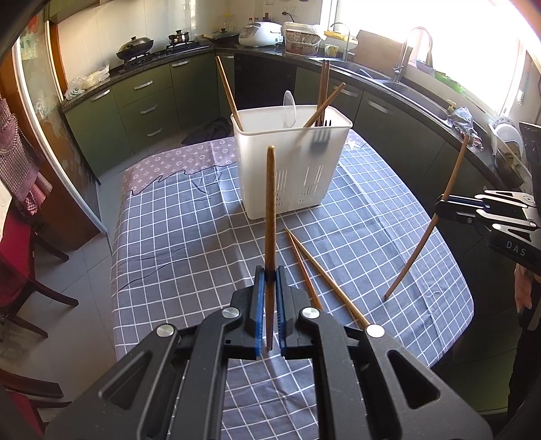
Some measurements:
(1) How far does the camera sit from the spot at (297, 370)? A rough figure will do.
Solution: 20 centimetres
(2) The spot at (425, 219) — depth? A rough figure will do.
Solution: 35 centimetres
(3) Do you think the spot at (268, 71) or the spot at (420, 286) is closer to the camera?
Solution: the spot at (420, 286)
(4) which one closer to camera, the spot at (319, 290) or the spot at (114, 183)?
Solution: the spot at (319, 290)
